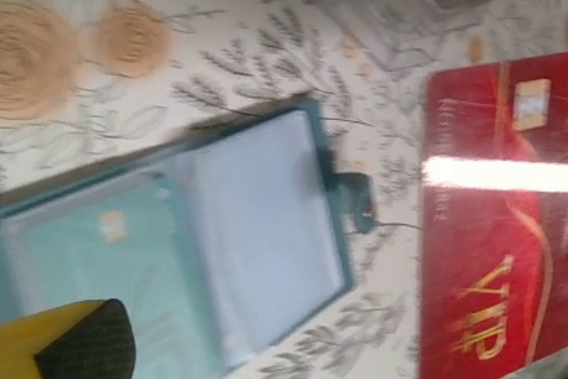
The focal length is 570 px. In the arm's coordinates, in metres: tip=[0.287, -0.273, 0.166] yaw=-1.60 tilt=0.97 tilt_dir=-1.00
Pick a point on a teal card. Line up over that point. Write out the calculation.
Teal card: at (117, 248)
Going straight down, the gripper lands at: (50, 235)
Offset right in the image ≈ 0.023 m
Offset up in the image ≈ -0.007 m
Image right, in the arm's axes = (cos(yaw), sin(yaw)) = (cos(-1.60), sin(-1.60)) = (-0.029, -1.000)
Image up, in the arm's axes = (-sin(yaw), cos(yaw)) = (1.000, -0.029)
Move = offset right × image right + offset up × image up = 0.023 × (-0.029, -1.000) + (-0.007) × (1.000, -0.029) = (-0.008, -0.023) m
Goal = tip + move = (0.287, -0.273) + (-0.008, -0.023) = (0.279, -0.296) m
Length of the move = √((-0.008)² + (-0.023)²) = 0.024 m
Lined up to begin with (within 0.02 m)? 0.024 ≥ 0.02, so no
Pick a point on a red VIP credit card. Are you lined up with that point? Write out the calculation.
Red VIP credit card: at (520, 218)
Going straight down, the gripper lands at: (50, 235)
Offset right in the image ≈ 0.049 m
Offset up in the image ≈ 0.011 m
Image right, in the arm's axes = (cos(yaw), sin(yaw)) = (cos(-1.60), sin(-1.60)) = (-0.029, -1.000)
Image up, in the arm's axes = (-sin(yaw), cos(yaw)) = (1.000, -0.029)
Move = offset right × image right + offset up × image up = 0.049 × (-0.029, -1.000) + 0.011 × (1.000, -0.029) = (0.010, -0.049) m
Goal = tip + move = (0.287, -0.273) + (0.010, -0.049) = (0.297, -0.322) m
Length of the move = √(0.010² + (-0.049)²) = 0.050 m
Lined up (within 0.02 m)? 0.050 ≥ 0.02, so no
